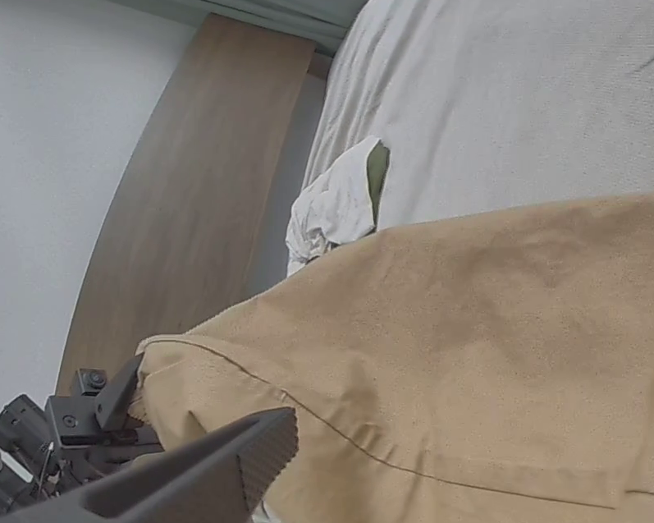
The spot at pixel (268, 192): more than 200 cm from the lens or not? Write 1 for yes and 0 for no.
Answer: 0
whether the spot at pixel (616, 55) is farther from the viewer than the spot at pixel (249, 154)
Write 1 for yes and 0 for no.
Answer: 0
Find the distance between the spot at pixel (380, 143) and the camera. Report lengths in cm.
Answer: 57 cm.
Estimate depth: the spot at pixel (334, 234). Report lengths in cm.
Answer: Maybe 61 cm.
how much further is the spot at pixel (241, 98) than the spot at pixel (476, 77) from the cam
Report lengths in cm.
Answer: Close to 96 cm.
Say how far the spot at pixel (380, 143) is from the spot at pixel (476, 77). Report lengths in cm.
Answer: Around 24 cm.
